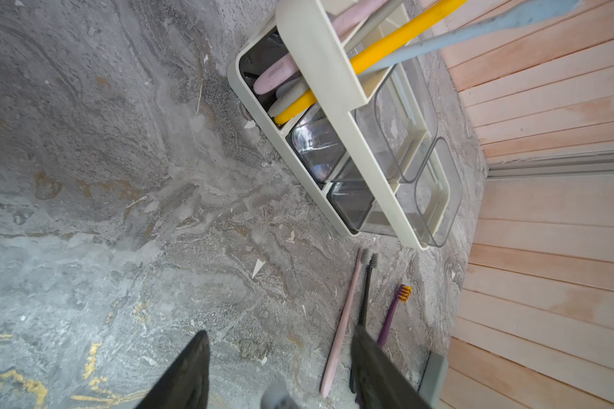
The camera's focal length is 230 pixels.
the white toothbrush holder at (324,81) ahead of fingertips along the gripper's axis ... 9.7 cm.
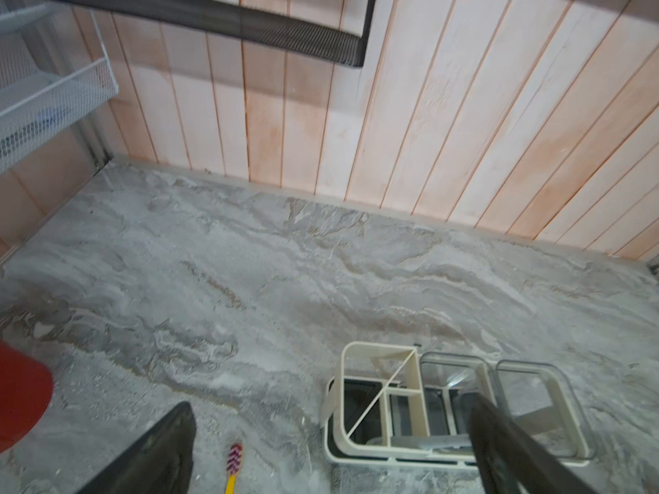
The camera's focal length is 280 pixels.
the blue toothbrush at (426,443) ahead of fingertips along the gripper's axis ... 6.9 cm.
